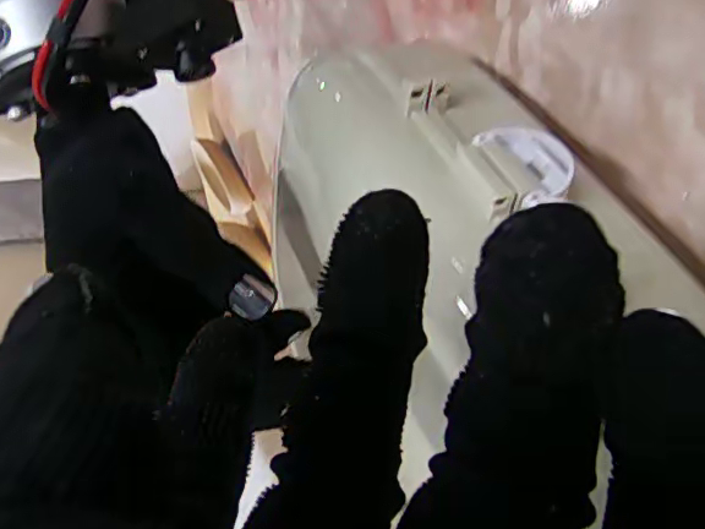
Prompt: What's the length of the vector from the spot at pixel <698, 4> to the spot at pixel <555, 114>?
[A] 2.9 inches
[B] 5.0 inches
[C] 1.7 inches
[D] 8.6 inches
Response: [A] 2.9 inches

Prompt: What's the length of the vector from the spot at pixel <47, 93> to the spot at pixel <278, 31>?
[A] 9.0 inches
[B] 14.9 inches
[C] 24.7 inches
[D] 5.4 inches
Response: [B] 14.9 inches

Prompt: What's the length of the vector from the spot at pixel <640, 175> to the spot at pixel <405, 10>?
[A] 7.2 inches
[B] 14.9 inches
[C] 10.4 inches
[D] 5.0 inches
Response: [A] 7.2 inches

